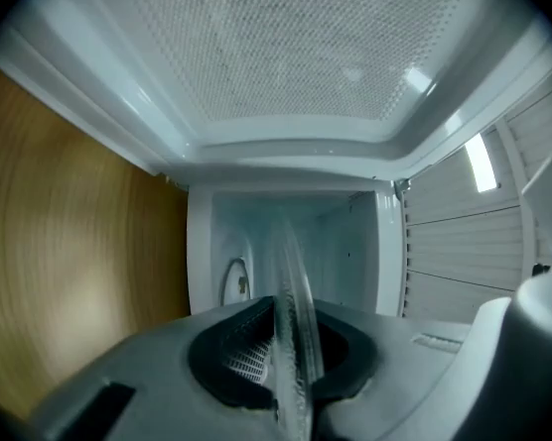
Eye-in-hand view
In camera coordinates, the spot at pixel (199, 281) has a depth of 13.2 centimeters.
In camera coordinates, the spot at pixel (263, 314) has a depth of 8.9 centimeters.
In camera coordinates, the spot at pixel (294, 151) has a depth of 9.5 centimeters.
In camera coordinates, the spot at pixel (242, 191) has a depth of 14.6 centimeters.
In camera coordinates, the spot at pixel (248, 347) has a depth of 7.2 centimeters.
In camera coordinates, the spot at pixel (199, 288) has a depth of 13.1 centimeters.
